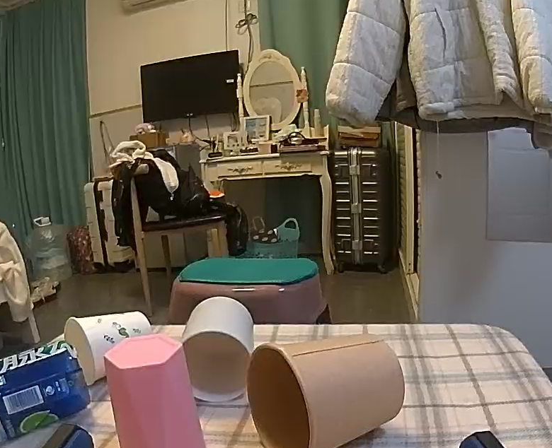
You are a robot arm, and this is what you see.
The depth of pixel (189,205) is 198.4 centimeters.
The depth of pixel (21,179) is 346.8 centimeters.
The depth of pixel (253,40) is 282.6 centimeters.
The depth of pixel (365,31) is 99.6 centimeters.
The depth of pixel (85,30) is 311.0 centimeters.
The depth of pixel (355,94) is 100.9 centimeters.
